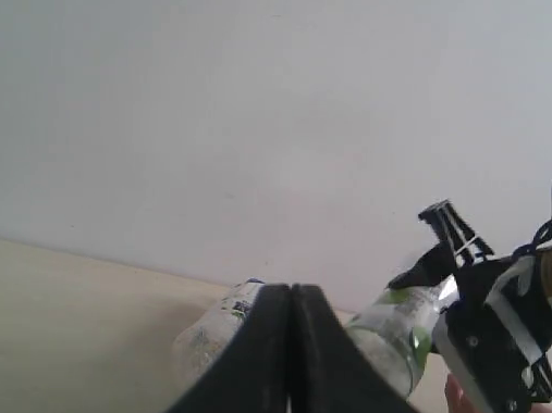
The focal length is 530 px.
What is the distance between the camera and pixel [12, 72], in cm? About 60.2 cm from the camera.
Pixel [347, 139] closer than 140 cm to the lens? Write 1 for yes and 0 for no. 1
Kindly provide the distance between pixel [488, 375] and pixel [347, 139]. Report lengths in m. My estimate is 0.423 m.
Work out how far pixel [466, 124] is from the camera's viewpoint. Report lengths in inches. Around 28.7 in.
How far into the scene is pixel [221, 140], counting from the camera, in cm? 67.2 cm or so.
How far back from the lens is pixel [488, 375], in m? It's about 0.327 m away.
